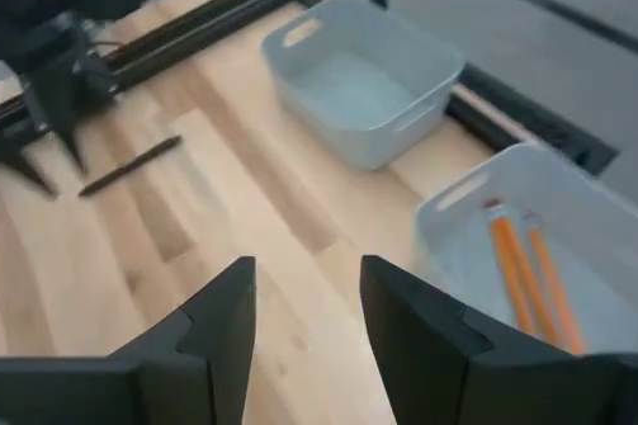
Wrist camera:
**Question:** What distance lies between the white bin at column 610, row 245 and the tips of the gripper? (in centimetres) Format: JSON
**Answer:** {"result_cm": 34.3}

